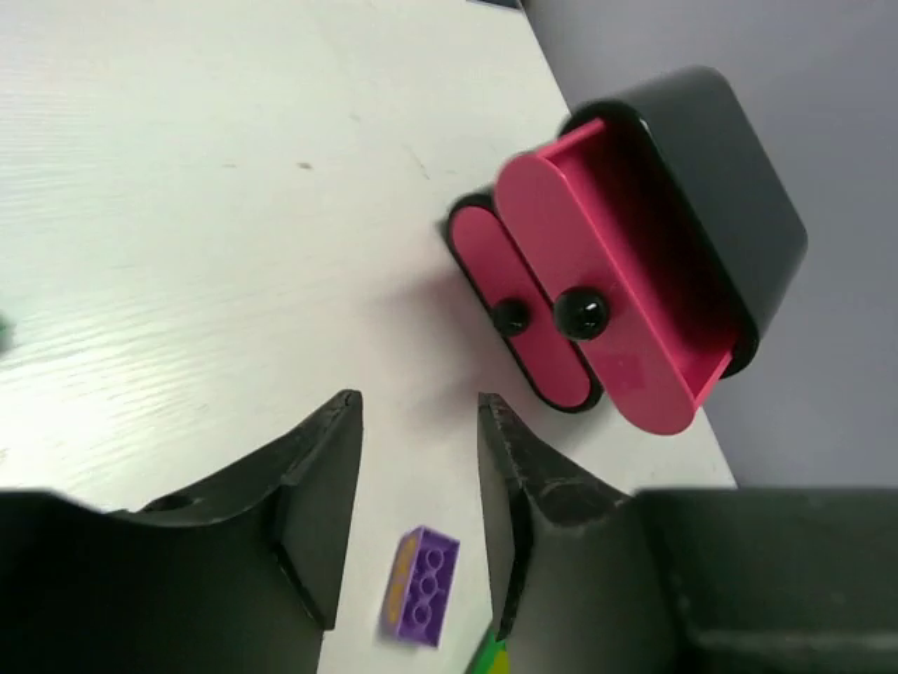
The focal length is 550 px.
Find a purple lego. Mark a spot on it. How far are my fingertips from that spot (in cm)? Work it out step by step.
Where the fingertips would meet: pixel (418, 404), depth ≈ 14.9 cm
Purple lego: pixel (423, 575), depth ≈ 33.2 cm
Forward = object depth - fingertip depth = 33.2 - 14.9 = 18.3 cm
Right of the fingertips ≈ -0.4 cm
Down from the fingertips ≈ 12.4 cm
Straight-line distance = sqrt(forward^2 + right^2 + down^2) = sqrt(18.3^2 + (-0.4)^2 + 12.4^2) = 22.1 cm
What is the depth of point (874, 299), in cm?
54.6
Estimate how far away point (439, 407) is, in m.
0.402
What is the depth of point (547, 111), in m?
0.621
